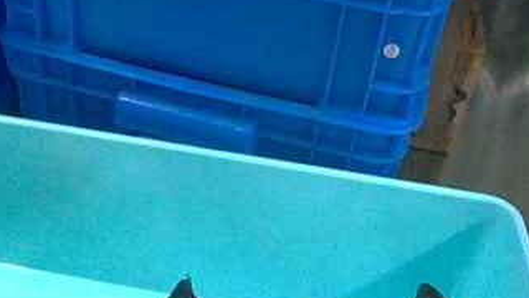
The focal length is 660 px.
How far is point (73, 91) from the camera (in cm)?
49.4
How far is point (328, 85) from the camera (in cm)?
43.9
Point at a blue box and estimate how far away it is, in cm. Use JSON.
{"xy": [75, 88], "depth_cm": 49.1}
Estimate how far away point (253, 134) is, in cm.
46.2
